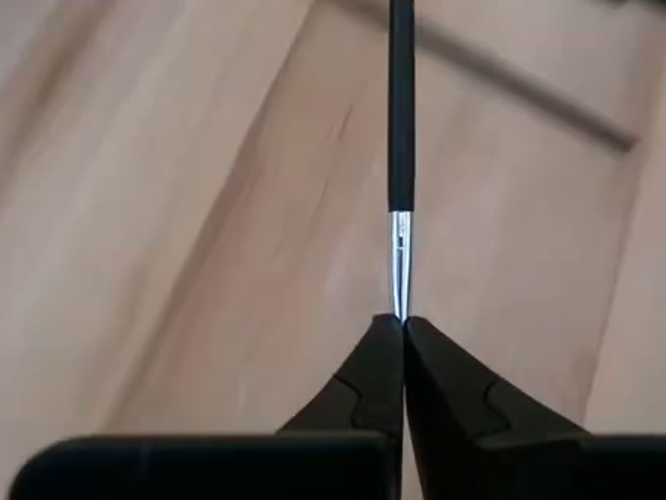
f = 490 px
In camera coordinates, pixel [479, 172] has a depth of 17.5 cm.
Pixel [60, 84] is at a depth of 18.7 cm.
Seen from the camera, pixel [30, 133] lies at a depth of 18.1 cm.
